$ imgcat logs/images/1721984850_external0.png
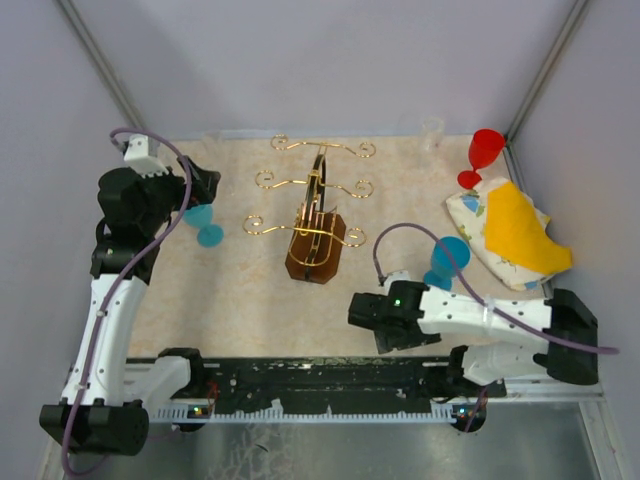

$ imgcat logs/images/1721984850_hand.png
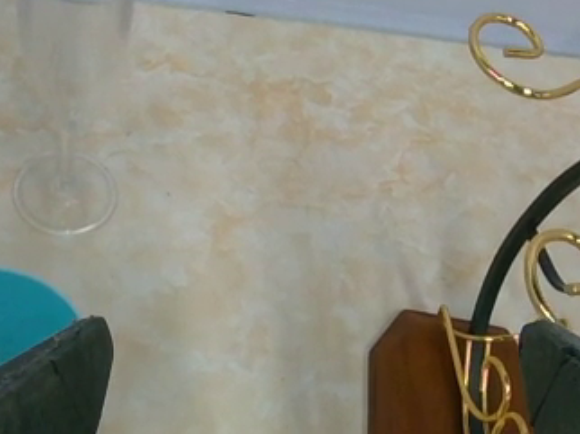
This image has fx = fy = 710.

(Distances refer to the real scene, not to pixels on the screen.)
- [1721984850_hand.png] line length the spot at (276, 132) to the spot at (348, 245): 4.4 inches
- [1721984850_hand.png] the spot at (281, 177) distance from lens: 22.1 inches
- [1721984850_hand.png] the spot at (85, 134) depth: 20.8 inches
